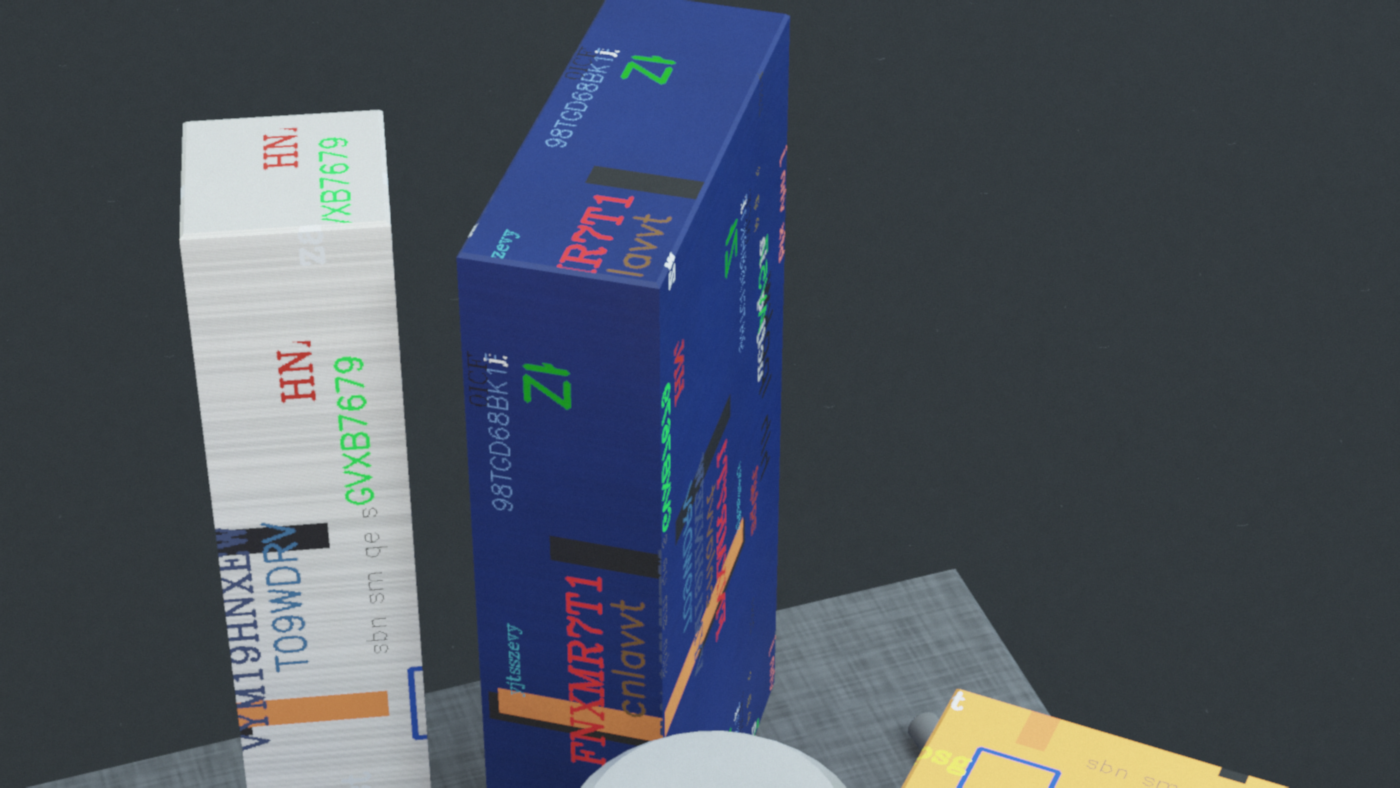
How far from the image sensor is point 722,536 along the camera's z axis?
65.1 cm

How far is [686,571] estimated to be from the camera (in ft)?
2.03

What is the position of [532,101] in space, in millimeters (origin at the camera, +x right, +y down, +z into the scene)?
(-148, -259, 2691)

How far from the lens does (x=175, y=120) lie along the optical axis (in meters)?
2.66

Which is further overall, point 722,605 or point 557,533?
point 722,605

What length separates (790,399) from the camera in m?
2.35

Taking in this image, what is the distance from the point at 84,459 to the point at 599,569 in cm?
174.3

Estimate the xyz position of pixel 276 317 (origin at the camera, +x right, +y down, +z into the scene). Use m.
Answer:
(-0.080, -0.015, 0.576)

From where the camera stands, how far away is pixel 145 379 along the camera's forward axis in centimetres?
236.4

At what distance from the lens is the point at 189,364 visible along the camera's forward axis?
238.0cm

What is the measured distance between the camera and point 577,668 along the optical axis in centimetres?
61.7

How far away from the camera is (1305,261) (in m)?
2.50

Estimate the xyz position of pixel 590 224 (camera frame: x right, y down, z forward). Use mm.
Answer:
(-21, -32, 569)

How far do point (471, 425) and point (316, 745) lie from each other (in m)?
0.10

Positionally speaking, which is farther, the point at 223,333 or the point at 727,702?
the point at 727,702

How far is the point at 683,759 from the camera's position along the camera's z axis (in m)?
0.54

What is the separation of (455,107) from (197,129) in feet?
6.90

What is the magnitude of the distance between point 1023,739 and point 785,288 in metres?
1.98

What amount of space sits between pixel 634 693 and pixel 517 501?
0.05 metres

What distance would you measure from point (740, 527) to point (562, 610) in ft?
0.24

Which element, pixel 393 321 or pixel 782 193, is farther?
pixel 782 193
